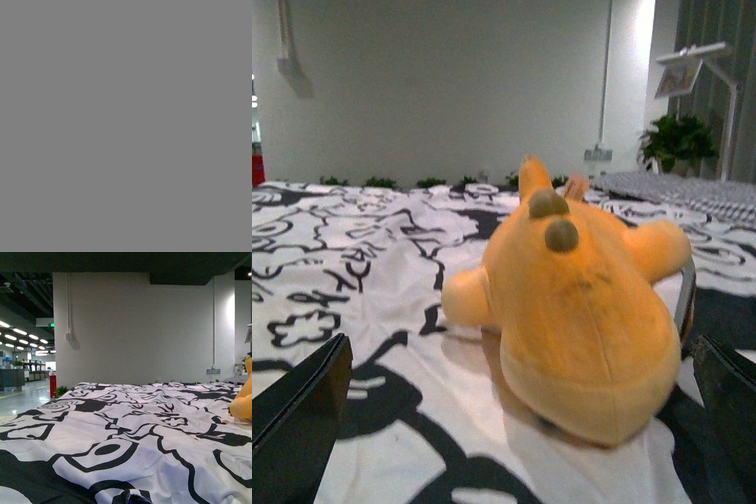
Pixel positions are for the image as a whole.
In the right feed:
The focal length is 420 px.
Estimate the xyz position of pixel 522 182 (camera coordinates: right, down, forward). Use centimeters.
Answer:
(1.7, -6.4, 38.7)

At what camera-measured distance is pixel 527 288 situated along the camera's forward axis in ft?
0.73

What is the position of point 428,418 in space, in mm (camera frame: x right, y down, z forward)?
(-45, 99, 244)

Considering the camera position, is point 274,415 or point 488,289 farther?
point 488,289

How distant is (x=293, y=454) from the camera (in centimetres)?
7.3

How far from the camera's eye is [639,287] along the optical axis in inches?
8.61

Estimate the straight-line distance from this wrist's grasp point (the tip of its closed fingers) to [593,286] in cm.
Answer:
11.1

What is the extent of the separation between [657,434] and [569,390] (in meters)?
0.07

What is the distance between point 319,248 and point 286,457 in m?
0.62

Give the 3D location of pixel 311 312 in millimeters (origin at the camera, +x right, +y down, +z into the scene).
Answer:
(-187, 59, 395)

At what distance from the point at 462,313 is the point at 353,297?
0.553ft

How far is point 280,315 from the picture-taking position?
1.247 feet

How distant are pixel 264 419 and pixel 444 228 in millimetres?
719

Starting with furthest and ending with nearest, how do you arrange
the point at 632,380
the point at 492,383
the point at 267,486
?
the point at 492,383 > the point at 632,380 > the point at 267,486

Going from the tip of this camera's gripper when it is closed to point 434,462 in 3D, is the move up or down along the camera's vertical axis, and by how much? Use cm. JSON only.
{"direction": "down", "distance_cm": 8.5}

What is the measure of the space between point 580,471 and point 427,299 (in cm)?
27.0

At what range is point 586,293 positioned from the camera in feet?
0.67

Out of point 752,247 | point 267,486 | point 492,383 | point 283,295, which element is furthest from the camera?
point 752,247

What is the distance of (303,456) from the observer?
77mm

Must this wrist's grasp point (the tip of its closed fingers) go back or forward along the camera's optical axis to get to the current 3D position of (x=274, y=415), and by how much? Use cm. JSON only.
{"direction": "back", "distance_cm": 3.2}

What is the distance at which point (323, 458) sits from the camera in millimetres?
85

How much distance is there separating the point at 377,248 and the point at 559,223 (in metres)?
0.47

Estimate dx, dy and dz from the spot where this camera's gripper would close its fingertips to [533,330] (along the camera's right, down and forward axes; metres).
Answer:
(0.012, 0.017, 0.116)

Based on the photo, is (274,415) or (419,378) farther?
(419,378)

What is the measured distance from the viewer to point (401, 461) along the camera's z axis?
0.21 m

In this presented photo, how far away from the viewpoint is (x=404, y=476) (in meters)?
0.20

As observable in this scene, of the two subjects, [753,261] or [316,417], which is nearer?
[316,417]
